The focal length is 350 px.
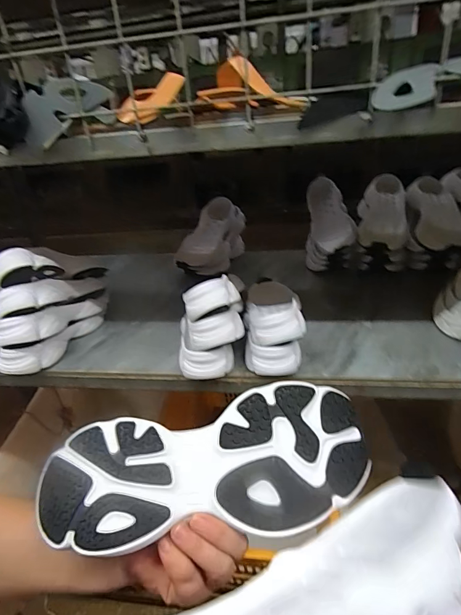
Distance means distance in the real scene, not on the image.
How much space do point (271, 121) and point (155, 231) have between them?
1.802 meters

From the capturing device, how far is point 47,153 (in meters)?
0.463

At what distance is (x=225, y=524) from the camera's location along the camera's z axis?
10.12 inches

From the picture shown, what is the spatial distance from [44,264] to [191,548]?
0.537 metres

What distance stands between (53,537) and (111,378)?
0.403 metres

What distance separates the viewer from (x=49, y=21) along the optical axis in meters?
0.393

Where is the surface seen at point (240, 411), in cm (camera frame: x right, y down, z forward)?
(0.9, 8.8, 29.9)

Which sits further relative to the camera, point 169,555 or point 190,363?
point 190,363

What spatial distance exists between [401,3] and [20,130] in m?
2.071

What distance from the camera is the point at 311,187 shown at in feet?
3.250

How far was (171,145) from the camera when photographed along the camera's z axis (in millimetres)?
441

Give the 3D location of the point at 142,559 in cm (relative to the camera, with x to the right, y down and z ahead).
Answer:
(-6.8, 19.2, 27.1)

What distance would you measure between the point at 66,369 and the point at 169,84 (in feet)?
1.634

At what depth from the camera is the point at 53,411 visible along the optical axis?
116.7 centimetres

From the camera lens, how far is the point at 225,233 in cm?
100.3

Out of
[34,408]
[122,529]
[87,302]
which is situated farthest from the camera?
[34,408]

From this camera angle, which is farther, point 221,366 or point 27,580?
point 221,366

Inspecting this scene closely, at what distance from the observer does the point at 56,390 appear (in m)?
1.172

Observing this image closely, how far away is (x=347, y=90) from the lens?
1.264 feet

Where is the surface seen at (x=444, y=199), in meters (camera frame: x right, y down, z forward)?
(0.546, -0.276, 0.903)

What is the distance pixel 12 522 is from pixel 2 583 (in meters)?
0.041

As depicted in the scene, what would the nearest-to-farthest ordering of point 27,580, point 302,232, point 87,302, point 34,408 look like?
1. point 27,580
2. point 87,302
3. point 34,408
4. point 302,232

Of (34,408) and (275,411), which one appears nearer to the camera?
(275,411)
